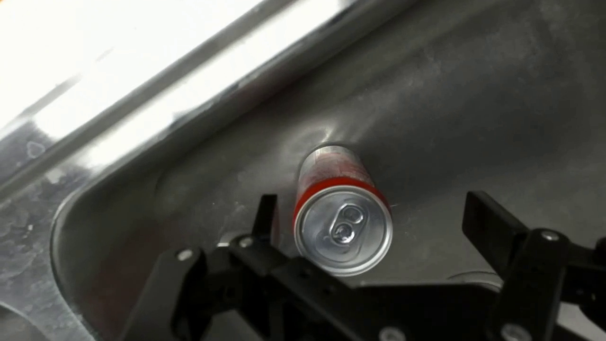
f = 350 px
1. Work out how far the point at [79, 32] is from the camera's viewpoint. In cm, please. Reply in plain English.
In camera coordinates, the point at [79, 32] has a depth of 26.3 centimeters.
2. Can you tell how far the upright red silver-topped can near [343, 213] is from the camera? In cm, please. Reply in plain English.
The z-distance from the camera to the upright red silver-topped can near [343, 213] is 19.7 centimeters.
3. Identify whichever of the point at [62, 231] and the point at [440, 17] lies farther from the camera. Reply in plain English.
Of the point at [62, 231] and the point at [440, 17], the camera is farther from the point at [440, 17].
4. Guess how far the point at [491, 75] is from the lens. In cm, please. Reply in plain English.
The point at [491, 75] has a depth from the camera of 26.8 centimeters.
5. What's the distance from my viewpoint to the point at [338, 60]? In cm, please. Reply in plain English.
Along the camera's viewing axis, the point at [338, 60] is 26.8 centimeters out.
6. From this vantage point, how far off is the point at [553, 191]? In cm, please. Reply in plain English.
Judging by eye, the point at [553, 191] is 29.2 centimeters from the camera.
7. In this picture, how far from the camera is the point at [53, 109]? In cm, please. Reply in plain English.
From where the picture was taken, the point at [53, 109] is about 14.8 centimeters away.
